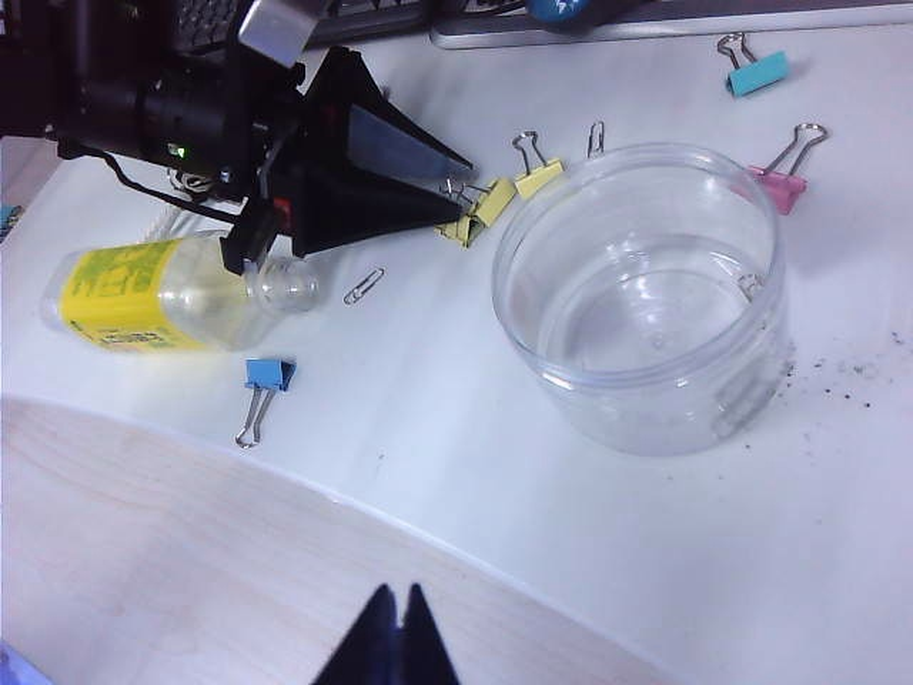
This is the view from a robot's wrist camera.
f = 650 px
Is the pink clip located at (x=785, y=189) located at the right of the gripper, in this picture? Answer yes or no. Yes
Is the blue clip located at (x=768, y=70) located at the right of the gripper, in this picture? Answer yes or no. Yes
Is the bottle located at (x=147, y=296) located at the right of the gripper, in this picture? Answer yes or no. No
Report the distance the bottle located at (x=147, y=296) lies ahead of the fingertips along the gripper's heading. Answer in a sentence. Only counting the approach direction, the bottle located at (x=147, y=296) is forward of the fingertip plane by 24.3 centimeters.
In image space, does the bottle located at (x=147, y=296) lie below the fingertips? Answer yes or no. No.
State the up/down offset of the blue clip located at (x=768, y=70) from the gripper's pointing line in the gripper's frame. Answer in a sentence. For the arm to point straight at the blue clip located at (x=768, y=70), its up/down shift in the gripper's own frame is 3.0 centimeters up.
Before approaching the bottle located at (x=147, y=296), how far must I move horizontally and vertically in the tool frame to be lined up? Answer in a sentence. In the gripper frame, pointing the fingers straight at the bottle located at (x=147, y=296) calls for a shift of 16.5 centimeters left and 8.0 centimeters down.
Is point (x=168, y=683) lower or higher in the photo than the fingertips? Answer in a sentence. In the photo, point (x=168, y=683) appears lower than the fingertips.
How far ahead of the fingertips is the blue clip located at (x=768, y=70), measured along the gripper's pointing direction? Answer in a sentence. Ignoring sideways offset, the blue clip located at (x=768, y=70) is ahead of the fingertips along the gripper's axis by 26.8 centimeters.
